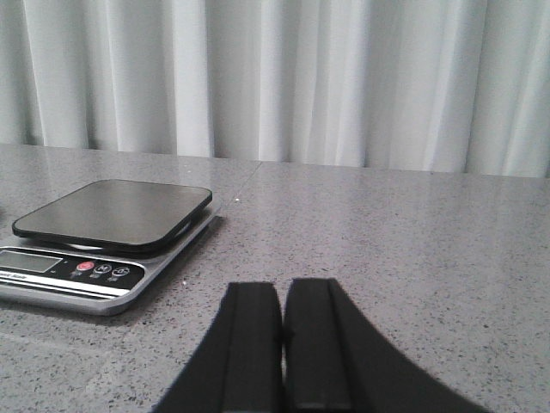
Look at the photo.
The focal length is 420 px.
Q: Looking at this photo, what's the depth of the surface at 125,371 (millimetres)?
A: 249 millimeters.
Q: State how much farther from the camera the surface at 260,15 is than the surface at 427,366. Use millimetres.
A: 409 millimeters.
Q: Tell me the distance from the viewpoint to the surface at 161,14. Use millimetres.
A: 714 millimeters.
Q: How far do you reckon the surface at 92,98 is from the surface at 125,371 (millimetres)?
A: 644 millimeters.
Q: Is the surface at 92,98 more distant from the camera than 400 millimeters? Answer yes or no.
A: Yes.
